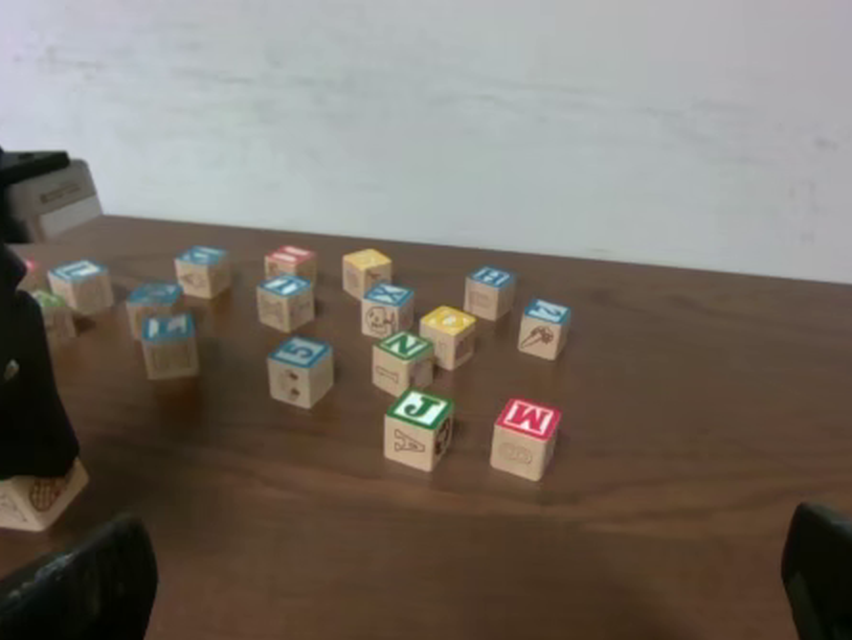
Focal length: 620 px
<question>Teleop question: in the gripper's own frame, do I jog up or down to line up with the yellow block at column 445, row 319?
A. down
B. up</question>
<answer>A</answer>
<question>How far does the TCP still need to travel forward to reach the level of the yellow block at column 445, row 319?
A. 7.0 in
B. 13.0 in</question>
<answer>B</answer>
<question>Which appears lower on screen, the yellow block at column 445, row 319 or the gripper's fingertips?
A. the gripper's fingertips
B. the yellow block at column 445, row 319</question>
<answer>A</answer>
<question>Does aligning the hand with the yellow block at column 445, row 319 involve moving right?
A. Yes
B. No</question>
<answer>B</answer>
